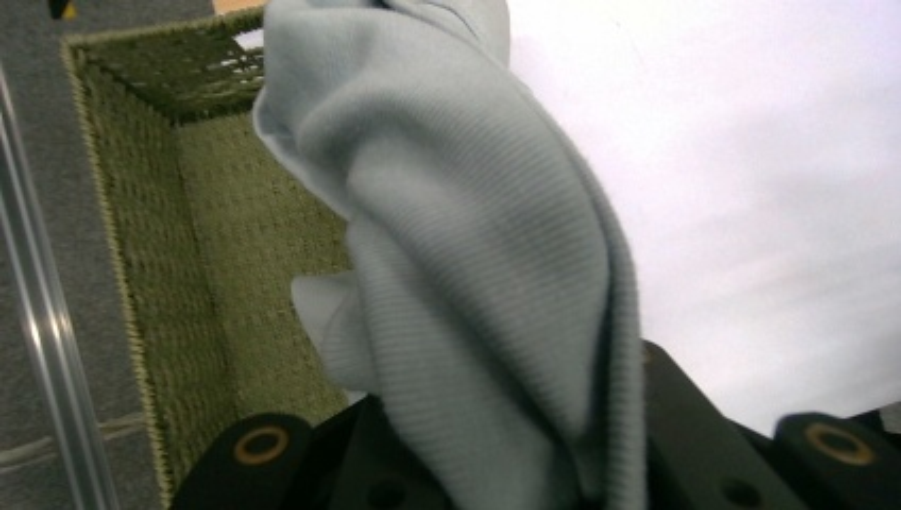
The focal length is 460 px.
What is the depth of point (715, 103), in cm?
42.0
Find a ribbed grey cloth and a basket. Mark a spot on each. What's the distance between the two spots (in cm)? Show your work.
Ribbed grey cloth: pixel (474, 324), depth ≈ 6.5 cm
Basket: pixel (219, 228), depth ≈ 38.3 cm
Difference in the image plane ≈ 19.8 cm
Depth difference = 38.3 - 6.5 = 31.8 cm
Total distance = sqrt(difference in the image plane^2 + depth difference^2) = sqrt(19.8^2 + 31.8^2) = 37.5 cm
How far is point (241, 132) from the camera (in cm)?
38.7
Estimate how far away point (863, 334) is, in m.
0.414
